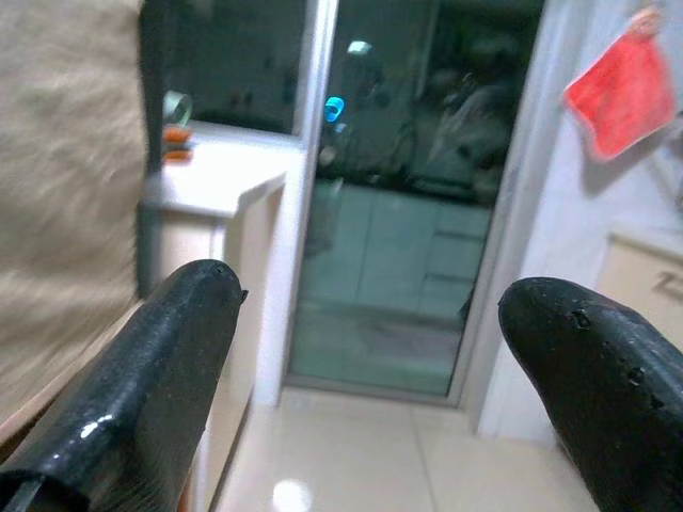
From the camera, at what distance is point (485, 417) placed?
4.012 feet

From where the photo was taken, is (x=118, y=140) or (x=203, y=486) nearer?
(x=118, y=140)

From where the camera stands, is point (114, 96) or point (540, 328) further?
point (114, 96)

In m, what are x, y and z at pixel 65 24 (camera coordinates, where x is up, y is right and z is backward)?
(0.169, -0.204, -0.320)

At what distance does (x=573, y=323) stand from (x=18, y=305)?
1.202ft

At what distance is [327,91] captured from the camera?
1.150 m

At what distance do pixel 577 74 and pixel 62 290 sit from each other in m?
1.073

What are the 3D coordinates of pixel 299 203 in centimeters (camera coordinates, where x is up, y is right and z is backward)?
(12.7, -10.7, -112.9)

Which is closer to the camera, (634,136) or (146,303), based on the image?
(146,303)

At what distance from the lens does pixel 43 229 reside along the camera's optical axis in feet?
1.075

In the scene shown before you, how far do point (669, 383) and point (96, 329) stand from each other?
1.498 feet

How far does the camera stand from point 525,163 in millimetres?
1079

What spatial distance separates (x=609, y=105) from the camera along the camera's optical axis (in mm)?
928

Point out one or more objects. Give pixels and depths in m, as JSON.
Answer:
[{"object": "red cloth", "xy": [622, 92], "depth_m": 0.915}]

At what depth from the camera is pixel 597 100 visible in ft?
3.087

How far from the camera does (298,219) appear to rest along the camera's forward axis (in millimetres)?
1138

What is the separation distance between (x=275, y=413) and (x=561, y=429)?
1250mm

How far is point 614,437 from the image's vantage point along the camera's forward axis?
67 mm
